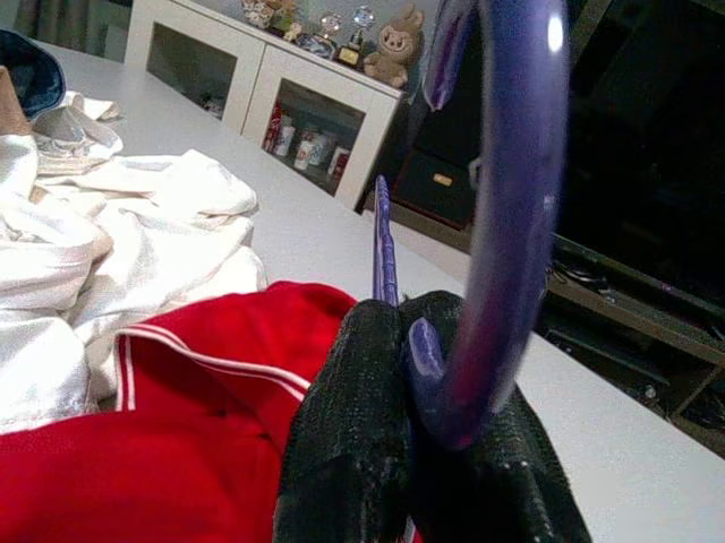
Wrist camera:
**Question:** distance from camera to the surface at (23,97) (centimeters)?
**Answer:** Roughly 46.3 centimetres.

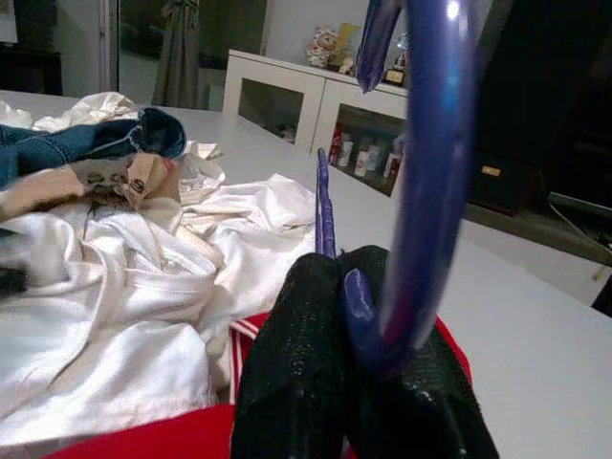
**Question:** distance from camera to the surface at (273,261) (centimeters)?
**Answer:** Roughly 37.8 centimetres.

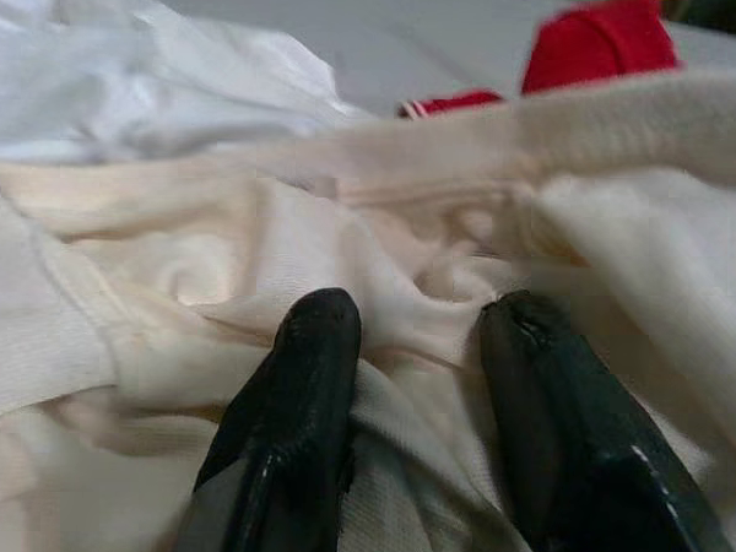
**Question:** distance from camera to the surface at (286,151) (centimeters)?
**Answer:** Roughly 14.1 centimetres.

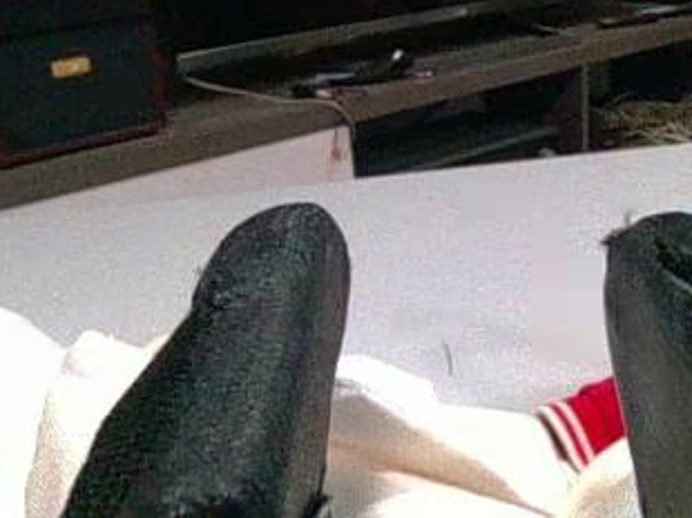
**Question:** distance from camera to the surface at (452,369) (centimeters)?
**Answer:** Roughly 40.2 centimetres.

